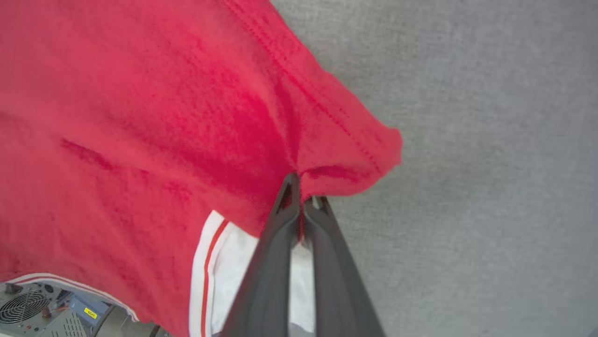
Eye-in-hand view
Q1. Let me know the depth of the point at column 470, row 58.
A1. 5.5 inches, roughly.

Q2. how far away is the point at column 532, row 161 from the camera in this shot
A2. 6.1 inches.

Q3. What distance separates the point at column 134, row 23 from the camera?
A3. The camera is 5.2 inches from the point at column 134, row 23.

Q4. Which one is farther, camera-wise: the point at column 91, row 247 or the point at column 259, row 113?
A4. Farther: the point at column 91, row 247

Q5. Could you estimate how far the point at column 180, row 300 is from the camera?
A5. 7.4 inches.

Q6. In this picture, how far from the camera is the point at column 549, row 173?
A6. 6.2 inches or so.

